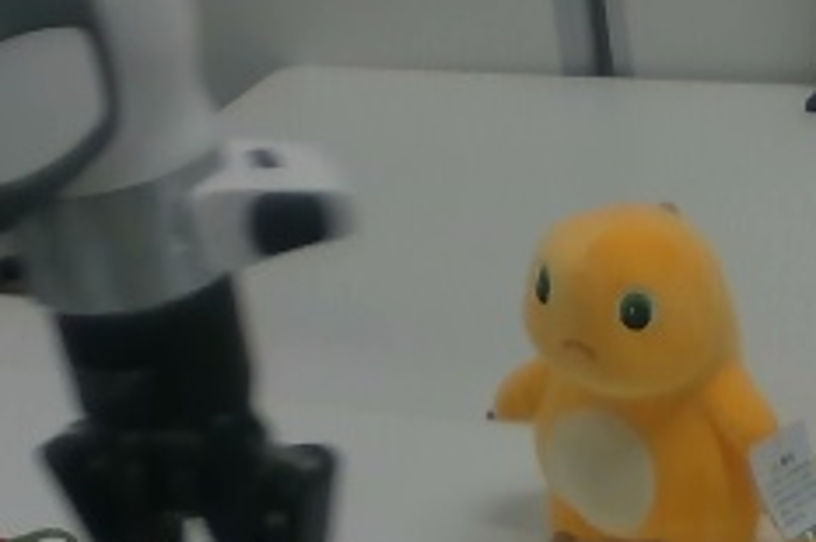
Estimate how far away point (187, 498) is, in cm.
86.8
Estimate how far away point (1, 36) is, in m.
0.696
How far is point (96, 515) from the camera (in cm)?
90.9
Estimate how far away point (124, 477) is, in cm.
87.7
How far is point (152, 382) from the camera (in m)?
0.824
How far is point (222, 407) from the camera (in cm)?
84.2
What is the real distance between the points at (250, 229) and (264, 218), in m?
0.007
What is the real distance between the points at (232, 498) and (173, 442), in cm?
3.3
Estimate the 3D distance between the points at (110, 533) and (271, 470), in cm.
9.8
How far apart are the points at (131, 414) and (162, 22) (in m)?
0.153
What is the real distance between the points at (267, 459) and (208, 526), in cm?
4.2
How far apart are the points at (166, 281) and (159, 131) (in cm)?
5.7
